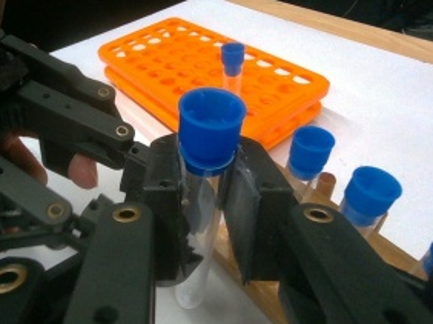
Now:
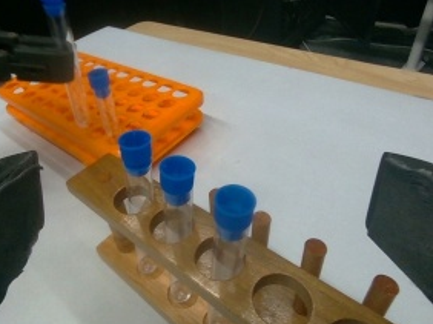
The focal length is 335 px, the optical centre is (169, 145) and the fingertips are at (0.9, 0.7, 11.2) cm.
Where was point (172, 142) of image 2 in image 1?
[286, 132]
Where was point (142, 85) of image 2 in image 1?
[255, 64]
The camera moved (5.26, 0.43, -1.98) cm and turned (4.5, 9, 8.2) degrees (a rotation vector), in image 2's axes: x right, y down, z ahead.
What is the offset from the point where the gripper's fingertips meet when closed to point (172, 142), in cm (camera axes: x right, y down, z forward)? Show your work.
Match in image 1: (286, 132)
Lens distortion: small
Without the rotation = (286, 132) rotated by (-4.5, -9, -8.2) degrees = (229, 146)
Shift in x = 229 - 172 = 57 px
Pixels from centre = 229 - 169 = 60 px
Depth = (focal length * move right - pixels from centre * move ahead) / shift = (335 * 5.26 - 60 * (-1.98)) / 57 = (1762.1 - (-118.8)) / 57 = 1880.9 / 57 = 33.0 cm
Right of the camera = (x - centre x) * depth / focal length = (172 - 169) * 33.0 / 335 = 0.3 cm
Down from the camera = (y - centre y) * depth / focal length = (142 - 145) * 33.0 / 335 = -0.3 cm
Offset = (right, down, depth) - fingertips = (0.3, -0.3, 33.0) - (0.9, 0.7, 11.2) = (-0.6, -1.0, 21.8) cm
Between the fingers? no
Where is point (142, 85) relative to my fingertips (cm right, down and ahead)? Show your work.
Match in image 1: (255, 64)
Lens distortion: small
Without the rotation = (255, 64) rotated by (-4.5, -9, -8.2) degrees = (190, 86)
Shift in x = 190 - 142 = 48 px
Pixels from centre = 190 - 169 = 21 px
Depth = (focal length * move right - pixels from centre * move ahead) / shift = (335 * 5.26 - 21 * (-1.98)) / 48 = (1762.1 - (-41.58)) / 48 = 1803.68 / 48 = 37.6 cm
Right of the camera = (x - centre x) * depth / focal length = (142 - 169) * 37.6 / 335 = -3.0 cm
Down from the camera = (y - centre y) * depth / focal length = (85 - 145) * 37.6 / 335 = -6.7 cm
Offset = (right, down, depth) - fingertips = (-3.0, -6.7, 37.6) - (0.9, 0.7, 11.2) = (-3.9, -7.4, 26.4) cm
Between the fingers? no
